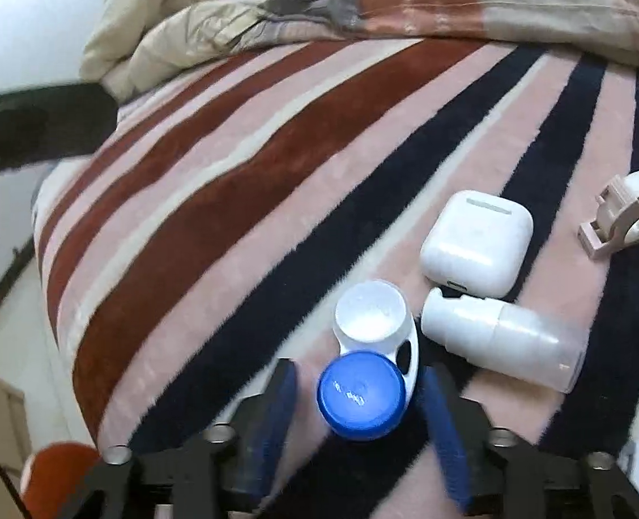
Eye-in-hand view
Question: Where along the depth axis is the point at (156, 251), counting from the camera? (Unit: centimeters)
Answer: 21.1 centimeters

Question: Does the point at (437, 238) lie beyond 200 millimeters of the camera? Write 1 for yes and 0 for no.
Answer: 0

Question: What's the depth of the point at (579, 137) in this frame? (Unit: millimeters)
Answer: 171 millimeters

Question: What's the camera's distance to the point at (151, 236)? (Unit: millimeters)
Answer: 224 millimeters

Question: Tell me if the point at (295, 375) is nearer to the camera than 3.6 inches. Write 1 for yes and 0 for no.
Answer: 0

